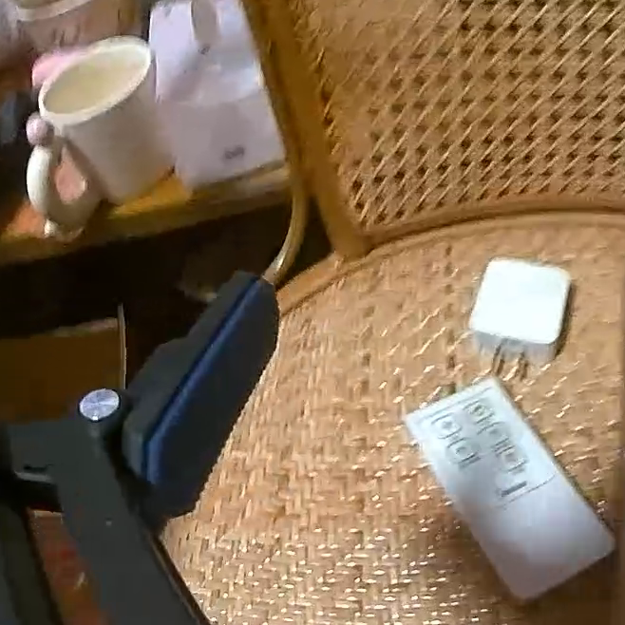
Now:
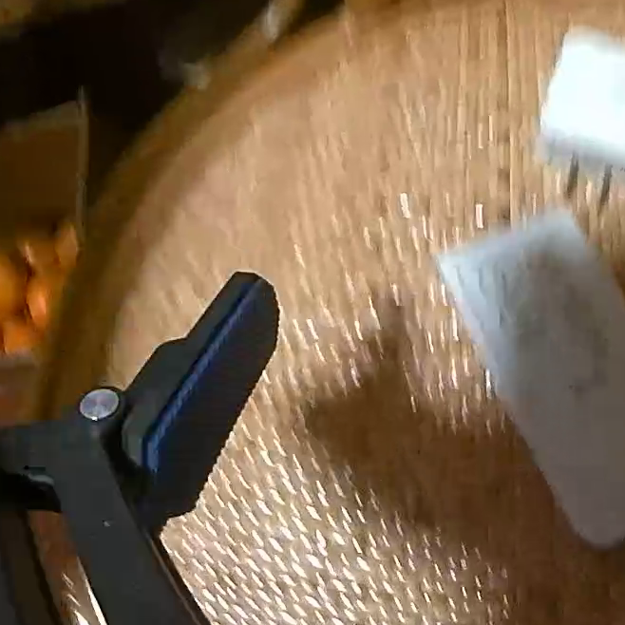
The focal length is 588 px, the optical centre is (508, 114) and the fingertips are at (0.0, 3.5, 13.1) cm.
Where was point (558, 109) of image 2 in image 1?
[482, 309]
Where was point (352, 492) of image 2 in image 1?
[351, 573]
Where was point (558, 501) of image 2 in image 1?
[497, 573]
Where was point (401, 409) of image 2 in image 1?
[385, 517]
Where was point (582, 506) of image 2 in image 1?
[515, 575]
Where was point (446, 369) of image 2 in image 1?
[416, 489]
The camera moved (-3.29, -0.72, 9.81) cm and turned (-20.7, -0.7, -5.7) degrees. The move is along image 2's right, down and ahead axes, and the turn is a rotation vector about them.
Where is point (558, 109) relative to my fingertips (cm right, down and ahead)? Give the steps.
Same point in image 1: (482, 309)
Lens distortion: small
Corrected for the turn = (482, 309) rotated by (20.7, 0.7, 5.7) degrees = (482, 87)
Parallax in x = 482 − 558 = -76 px
Pixels from centre = 482 − 508 = -26 px
Depth = (focal length × move right − pixels from centre × move ahead) ÷ parallax = (588 × (-3.29) − (-26) × 9.81) ÷ (-76) = (-1934.52 − (-255.06)) ÷ (-76) = -1679.46 ÷ (-76) = 22.1 cm
Right of the camera = (x − centre x) × depth ÷ focal length = (558 − 508) × 22.1 ÷ 588 = 1.9 cm
Down from the camera = (y − centre y) × depth ÷ focal length = (109 − 114) × 22.1 ÷ 588 = -0.2 cm
Offset = (right, down, depth) − fingertips = (1.9, -0.2, 22.1) − (0.0, 3.5, 13.1) = (1.9, -3.7, 9.0) cm
Between the fingers? no
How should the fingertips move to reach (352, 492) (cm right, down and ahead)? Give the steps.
Same point in image 1: (351, 573)
Lens distortion: too large to triangulate
Depth by eye ≈ 15.4 cm
Right of the camera ≈ -5.0 cm
Down from the camera ≈ 12.0 cm
Offset = (right, down, depth) − fingertips = (-5.0, 12.0, 15.4) − (0.0, 3.5, 13.1) = (-5.0, 8.5, 2.3) cm
Between the fingers? no
